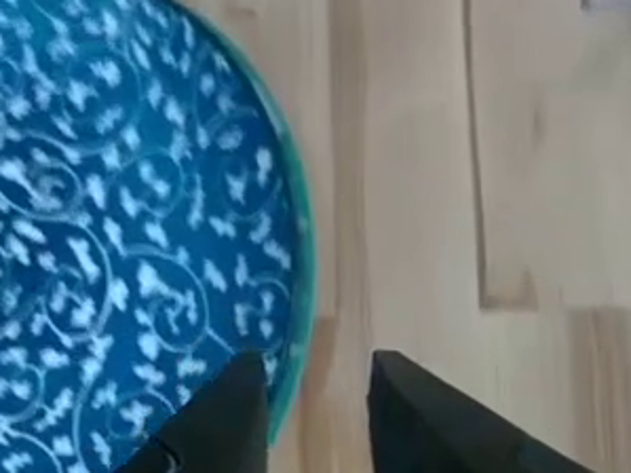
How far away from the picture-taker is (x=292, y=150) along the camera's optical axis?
19.7 centimetres

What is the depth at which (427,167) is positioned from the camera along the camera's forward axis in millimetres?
217

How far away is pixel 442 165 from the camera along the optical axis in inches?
8.52

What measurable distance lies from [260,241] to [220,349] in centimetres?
3.3

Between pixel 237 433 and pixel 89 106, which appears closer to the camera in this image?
pixel 237 433

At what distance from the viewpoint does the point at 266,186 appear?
19.6cm

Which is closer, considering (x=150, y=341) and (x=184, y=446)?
(x=184, y=446)

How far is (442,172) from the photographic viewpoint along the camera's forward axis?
21.6cm

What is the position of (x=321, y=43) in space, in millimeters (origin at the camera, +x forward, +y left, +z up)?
(230, -2, 64)

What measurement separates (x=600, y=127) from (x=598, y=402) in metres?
0.08

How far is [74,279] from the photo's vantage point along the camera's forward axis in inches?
8.25

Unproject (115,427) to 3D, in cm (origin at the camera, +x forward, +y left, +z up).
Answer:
(19.8, 6.0, -5.7)

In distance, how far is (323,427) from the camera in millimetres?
207

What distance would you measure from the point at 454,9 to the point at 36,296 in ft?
0.53

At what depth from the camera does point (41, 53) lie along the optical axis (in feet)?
0.73

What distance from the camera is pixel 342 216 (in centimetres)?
21.8

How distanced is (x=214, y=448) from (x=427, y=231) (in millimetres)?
151

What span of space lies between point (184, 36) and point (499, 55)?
0.320 feet

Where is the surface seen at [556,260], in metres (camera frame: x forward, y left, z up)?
(0.206, -0.070, -0.007)

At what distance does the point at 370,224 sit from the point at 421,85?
47 millimetres

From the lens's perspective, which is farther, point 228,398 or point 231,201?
point 231,201
